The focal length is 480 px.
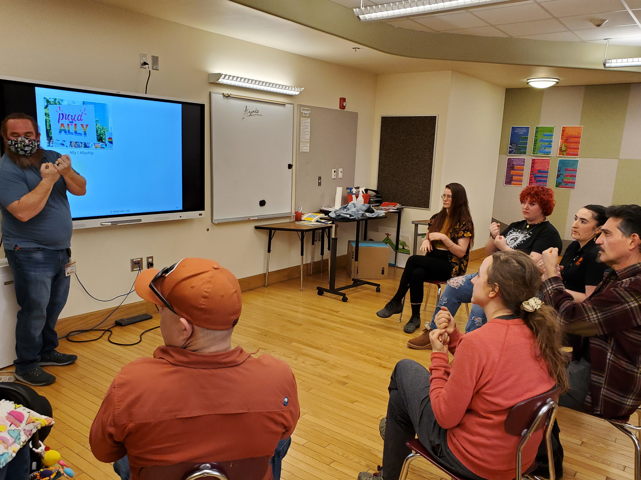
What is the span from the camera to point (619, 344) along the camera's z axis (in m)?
1.88

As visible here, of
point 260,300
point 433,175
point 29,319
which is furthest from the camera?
point 433,175

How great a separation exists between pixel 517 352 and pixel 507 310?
17cm

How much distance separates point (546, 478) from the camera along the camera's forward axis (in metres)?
2.11

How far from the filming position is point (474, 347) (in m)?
1.42

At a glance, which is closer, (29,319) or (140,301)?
(29,319)

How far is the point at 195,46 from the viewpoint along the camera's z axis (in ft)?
13.6

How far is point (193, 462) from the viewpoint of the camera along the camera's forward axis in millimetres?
1077

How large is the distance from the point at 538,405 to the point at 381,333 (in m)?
2.62

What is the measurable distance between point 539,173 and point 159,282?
704 centimetres

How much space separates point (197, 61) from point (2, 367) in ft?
9.21

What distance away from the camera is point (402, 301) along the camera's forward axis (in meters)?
4.17

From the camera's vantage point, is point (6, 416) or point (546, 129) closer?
point (6, 416)

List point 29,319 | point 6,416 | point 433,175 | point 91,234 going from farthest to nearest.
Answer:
point 433,175 → point 91,234 → point 29,319 → point 6,416

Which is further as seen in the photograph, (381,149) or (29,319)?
(381,149)

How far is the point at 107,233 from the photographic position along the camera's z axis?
3.68 m

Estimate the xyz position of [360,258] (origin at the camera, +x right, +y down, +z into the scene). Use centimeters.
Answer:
(47, 22, 565)

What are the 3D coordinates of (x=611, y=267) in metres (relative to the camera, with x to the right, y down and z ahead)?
(1.26, 0.12, 2.06)

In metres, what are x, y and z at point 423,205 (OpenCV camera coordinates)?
(1.33, -0.44, 6.16)

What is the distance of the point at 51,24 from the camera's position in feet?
10.4

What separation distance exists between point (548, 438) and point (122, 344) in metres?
2.92

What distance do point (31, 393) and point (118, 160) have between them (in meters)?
2.22

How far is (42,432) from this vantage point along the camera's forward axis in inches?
72.5
